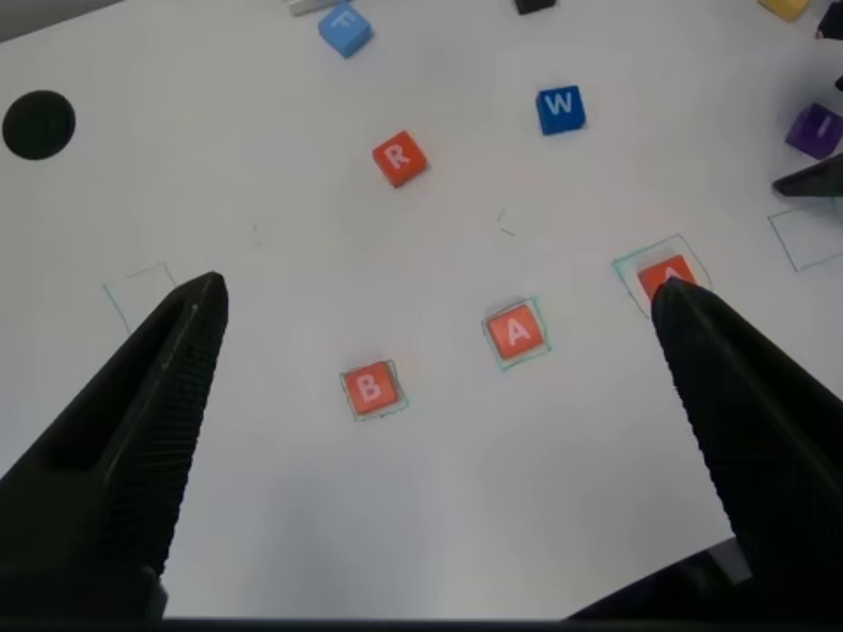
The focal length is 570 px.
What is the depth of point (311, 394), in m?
0.408
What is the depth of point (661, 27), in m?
0.447
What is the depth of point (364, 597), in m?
0.384
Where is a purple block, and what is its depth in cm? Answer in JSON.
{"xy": [817, 130], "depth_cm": 41.5}
